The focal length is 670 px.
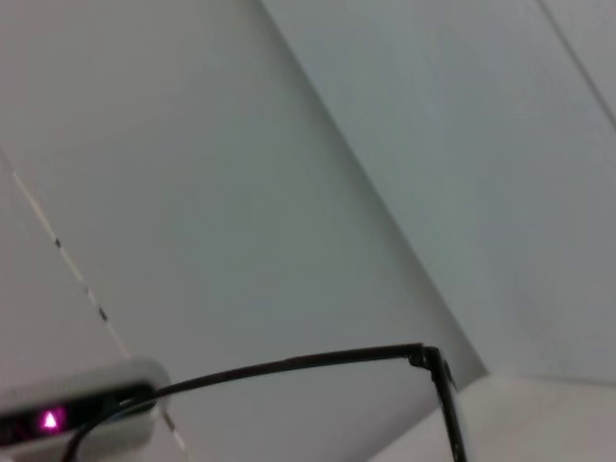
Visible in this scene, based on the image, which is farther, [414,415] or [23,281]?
[414,415]

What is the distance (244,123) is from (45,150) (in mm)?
216

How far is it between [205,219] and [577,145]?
0.400 metres

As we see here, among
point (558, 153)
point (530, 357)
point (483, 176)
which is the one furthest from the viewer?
point (530, 357)

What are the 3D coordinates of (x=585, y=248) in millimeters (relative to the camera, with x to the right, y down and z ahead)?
(229, 14, 563)

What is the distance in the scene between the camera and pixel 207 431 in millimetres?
729

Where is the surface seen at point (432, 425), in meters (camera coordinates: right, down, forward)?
(0.150, 0.236, 0.821)

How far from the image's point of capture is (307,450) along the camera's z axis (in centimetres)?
77.1

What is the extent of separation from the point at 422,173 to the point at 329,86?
0.543 feet

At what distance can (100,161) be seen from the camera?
0.713 m

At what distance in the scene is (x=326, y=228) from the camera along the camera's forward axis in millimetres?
802

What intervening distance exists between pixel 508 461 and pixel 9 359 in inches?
19.28

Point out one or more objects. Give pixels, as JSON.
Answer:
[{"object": "temple", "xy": [301, 362]}]

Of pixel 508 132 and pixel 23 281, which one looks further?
pixel 23 281

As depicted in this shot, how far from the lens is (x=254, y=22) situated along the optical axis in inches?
31.51

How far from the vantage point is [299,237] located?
0.788m

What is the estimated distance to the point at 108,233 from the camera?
70.9 centimetres

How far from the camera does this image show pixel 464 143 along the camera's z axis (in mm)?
621
